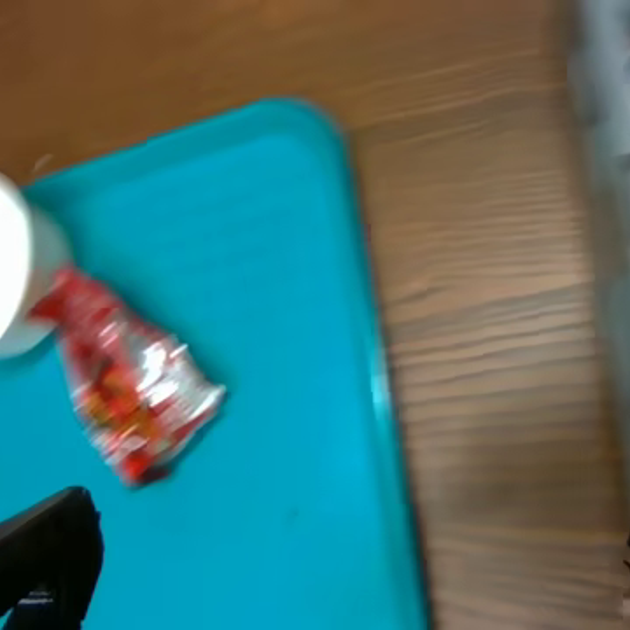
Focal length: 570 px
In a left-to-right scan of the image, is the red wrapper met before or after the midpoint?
Before.
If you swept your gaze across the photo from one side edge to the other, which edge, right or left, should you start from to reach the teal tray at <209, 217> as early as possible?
Left.
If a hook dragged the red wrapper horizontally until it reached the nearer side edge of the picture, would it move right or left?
Left.
